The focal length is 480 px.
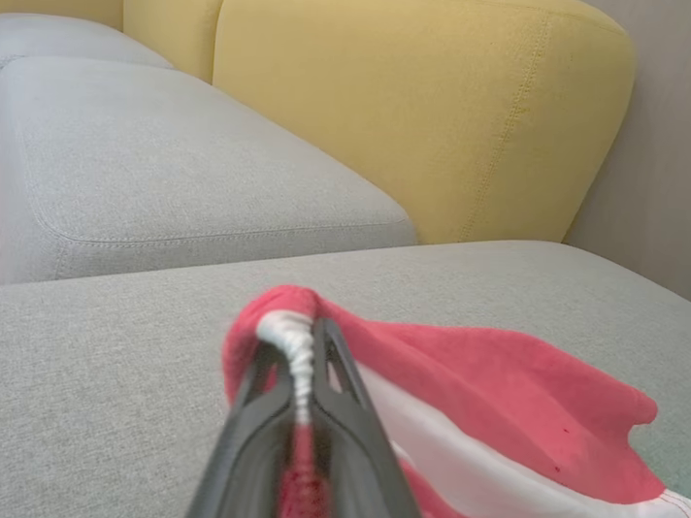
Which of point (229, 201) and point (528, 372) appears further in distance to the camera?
point (229, 201)

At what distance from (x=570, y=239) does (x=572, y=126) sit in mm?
269

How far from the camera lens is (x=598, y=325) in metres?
0.466

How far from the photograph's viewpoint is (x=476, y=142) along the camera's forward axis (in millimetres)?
754

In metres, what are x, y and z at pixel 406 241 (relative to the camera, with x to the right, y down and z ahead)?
(0.097, -0.028, 0.788)

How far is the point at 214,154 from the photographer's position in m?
0.745

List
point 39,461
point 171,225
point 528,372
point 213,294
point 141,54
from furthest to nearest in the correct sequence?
1. point 141,54
2. point 171,225
3. point 213,294
4. point 528,372
5. point 39,461

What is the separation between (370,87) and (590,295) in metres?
0.574

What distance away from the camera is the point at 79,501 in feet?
0.619

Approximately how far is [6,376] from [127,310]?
92 mm

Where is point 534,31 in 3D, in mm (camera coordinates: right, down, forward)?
(259, -314, 701)

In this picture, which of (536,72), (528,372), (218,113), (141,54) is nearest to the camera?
(528,372)

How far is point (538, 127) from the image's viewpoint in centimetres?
73.5

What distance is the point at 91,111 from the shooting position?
2.727 feet

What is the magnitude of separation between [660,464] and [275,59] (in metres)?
1.163

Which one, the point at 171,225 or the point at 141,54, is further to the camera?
the point at 141,54

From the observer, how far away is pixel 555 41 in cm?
70.0

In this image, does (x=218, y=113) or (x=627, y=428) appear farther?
(x=218, y=113)

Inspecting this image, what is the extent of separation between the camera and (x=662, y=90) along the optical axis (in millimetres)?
839

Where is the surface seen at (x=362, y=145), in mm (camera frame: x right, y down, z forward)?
(31, -219, 945)

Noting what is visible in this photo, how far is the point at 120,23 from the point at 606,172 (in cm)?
237.3

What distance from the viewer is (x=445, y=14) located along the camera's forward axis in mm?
806

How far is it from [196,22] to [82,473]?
1.639 metres
